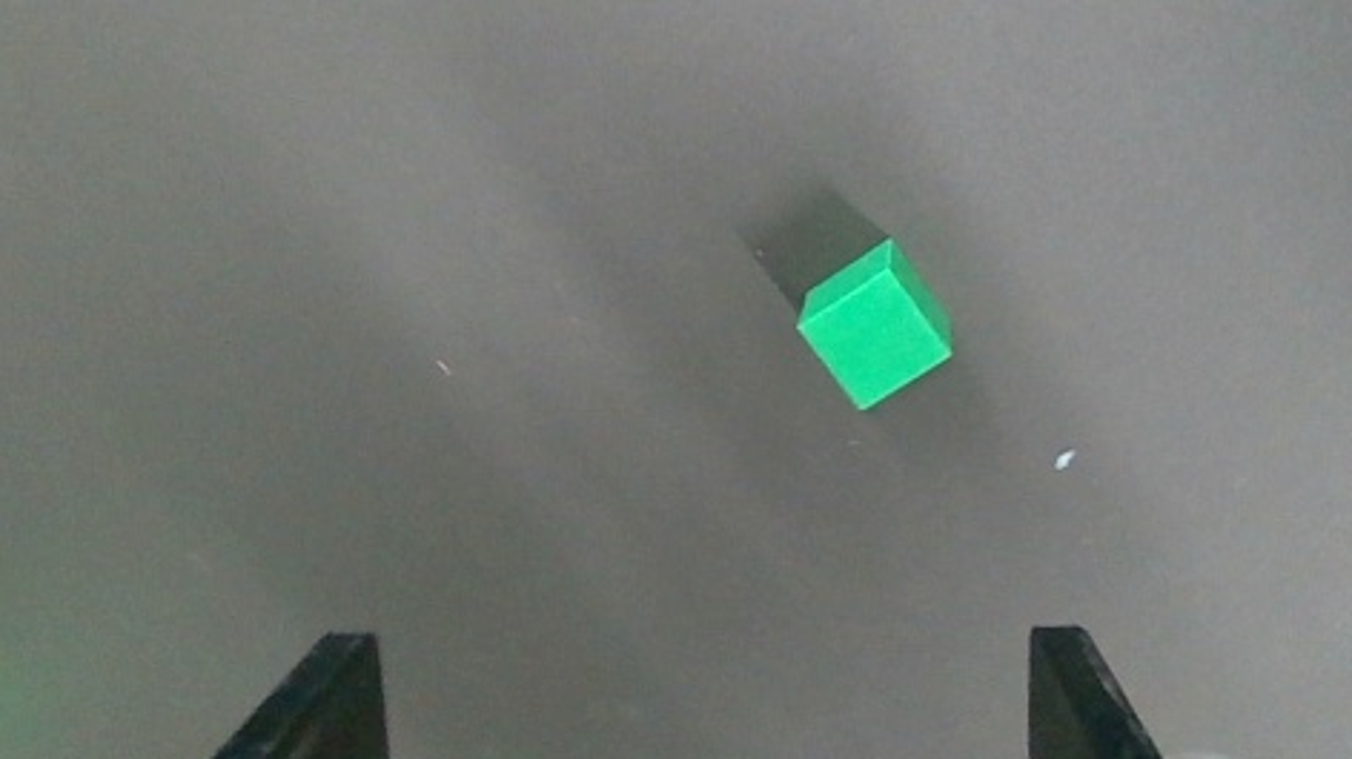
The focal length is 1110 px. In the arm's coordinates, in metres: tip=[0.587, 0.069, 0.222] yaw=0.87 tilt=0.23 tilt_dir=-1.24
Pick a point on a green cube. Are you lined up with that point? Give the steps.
Green cube: pixel (875, 322)
Going straight down, the gripper lands at: (822, 294)
Error right in the image ≈ 0.017 m
Error up in the image ≈ -0.006 m
Image right, in the arm's axes = (cos(yaw), sin(yaw)) = (cos(0.87), sin(0.87)) = (0.645, 0.764)
Image up, in the arm's axes = (-sin(yaw), cos(yaw)) = (-0.764, 0.645)
Move = error right × image right + error up × image up = 0.017 × (0.645, 0.764) + (-0.006) × (-0.764, 0.645) = (0.016, 0.009) m
Goal = tip + move = (0.587, 0.069) + (0.016, 0.009) = (0.603, 0.078) m
Length of the move = √(0.016² + 0.009²) = 0.018 m
Lined up (within 0.02 m)? 0.018 < 0.02, so yes
